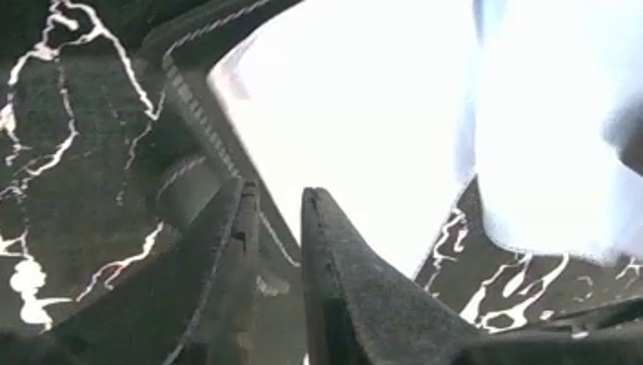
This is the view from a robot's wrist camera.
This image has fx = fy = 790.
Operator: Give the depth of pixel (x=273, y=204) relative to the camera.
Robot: 20.7 centimetres
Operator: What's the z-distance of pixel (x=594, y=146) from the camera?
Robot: 19.2 centimetres
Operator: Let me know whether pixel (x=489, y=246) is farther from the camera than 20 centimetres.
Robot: yes
